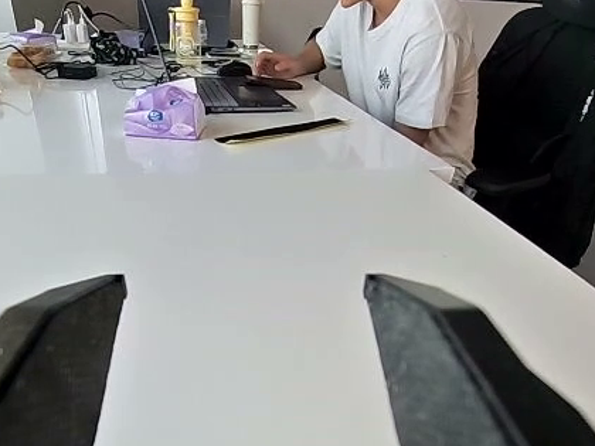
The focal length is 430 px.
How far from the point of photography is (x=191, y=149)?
2.003 feet

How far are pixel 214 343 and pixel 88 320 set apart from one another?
0.666 ft

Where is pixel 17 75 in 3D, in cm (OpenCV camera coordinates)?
(-63.6, -33.5, 96.5)

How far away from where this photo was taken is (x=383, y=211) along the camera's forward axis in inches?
18.15

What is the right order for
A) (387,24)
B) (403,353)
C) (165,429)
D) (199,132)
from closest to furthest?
(403,353), (165,429), (199,132), (387,24)

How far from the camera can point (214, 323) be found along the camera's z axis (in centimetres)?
29.0

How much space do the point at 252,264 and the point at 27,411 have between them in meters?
0.302

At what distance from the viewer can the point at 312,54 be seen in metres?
1.137

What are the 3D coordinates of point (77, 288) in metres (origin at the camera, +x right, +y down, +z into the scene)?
(-0.044, 0.013, 0.082)

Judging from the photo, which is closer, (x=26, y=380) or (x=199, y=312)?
(x=26, y=380)

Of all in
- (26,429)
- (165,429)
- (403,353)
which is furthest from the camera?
(165,429)

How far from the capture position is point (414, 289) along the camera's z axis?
8.5 centimetres

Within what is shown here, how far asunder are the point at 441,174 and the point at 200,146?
0.333m

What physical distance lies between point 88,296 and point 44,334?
17 millimetres

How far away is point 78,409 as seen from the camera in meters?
0.072

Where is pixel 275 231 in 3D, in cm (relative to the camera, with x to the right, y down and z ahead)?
(-2.1, 0.8, 40.9)

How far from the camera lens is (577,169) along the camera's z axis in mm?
1037

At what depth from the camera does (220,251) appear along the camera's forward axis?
37.3 cm

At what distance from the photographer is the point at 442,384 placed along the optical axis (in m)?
0.067

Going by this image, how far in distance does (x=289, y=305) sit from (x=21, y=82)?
898 millimetres

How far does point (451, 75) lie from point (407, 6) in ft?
0.534

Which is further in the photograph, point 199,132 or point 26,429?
point 199,132

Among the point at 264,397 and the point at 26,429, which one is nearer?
the point at 26,429
